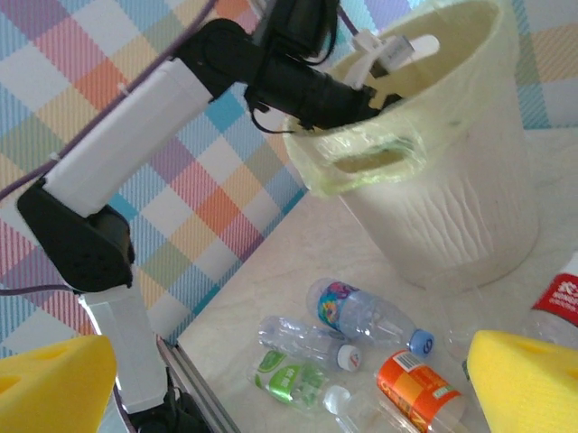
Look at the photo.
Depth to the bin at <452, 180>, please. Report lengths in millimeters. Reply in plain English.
From the lens, the bin at <452, 180> is about 368 millimeters away.
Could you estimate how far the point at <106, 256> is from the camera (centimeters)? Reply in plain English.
The point at <106, 256> has a depth from the camera of 36.8 centimeters.
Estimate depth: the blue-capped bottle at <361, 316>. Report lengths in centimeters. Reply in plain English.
Measured from the camera, the blue-capped bottle at <361, 316> is 48.9 centimeters away.
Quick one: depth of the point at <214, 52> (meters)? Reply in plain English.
In this image, the depth of the point at <214, 52> is roughly 0.337 meters.
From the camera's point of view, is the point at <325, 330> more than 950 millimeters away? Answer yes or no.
No
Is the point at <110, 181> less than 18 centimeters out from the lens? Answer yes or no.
No
